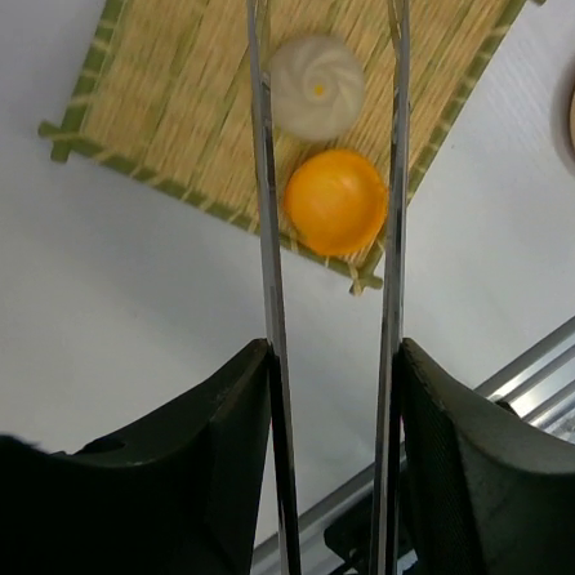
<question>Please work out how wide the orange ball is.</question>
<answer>0.061 m</answer>
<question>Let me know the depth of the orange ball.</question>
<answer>0.308 m</answer>
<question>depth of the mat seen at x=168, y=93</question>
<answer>0.298 m</answer>
